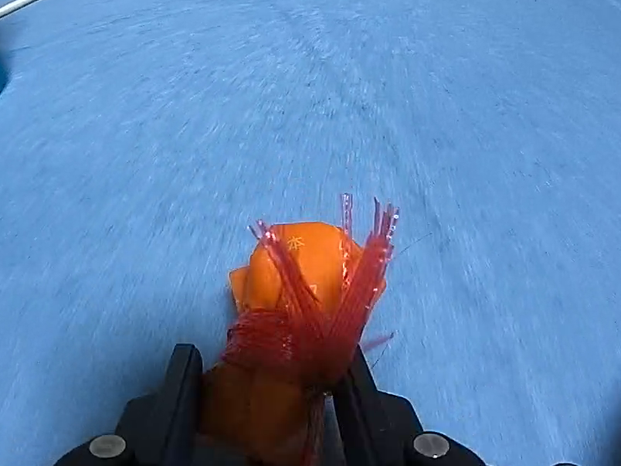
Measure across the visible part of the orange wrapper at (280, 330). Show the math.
Real span ≈ 2.9 cm
Opposite edges: (238, 316), (352, 355)
Span in pixels = √((352 - 238)² + (355 - 316)²) = 120 px
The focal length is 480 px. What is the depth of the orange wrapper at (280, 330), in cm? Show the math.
Depth = focal length × real span / span in pixels = 480 × 2.9 / 120 = 11.6 cm
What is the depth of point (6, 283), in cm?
18.3
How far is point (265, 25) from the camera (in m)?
0.297
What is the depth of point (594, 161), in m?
0.213
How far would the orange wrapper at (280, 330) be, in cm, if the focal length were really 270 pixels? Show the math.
Depth = focal length × real span / span in pixels = 270 × 2.9 / 120 = 6.5 cm
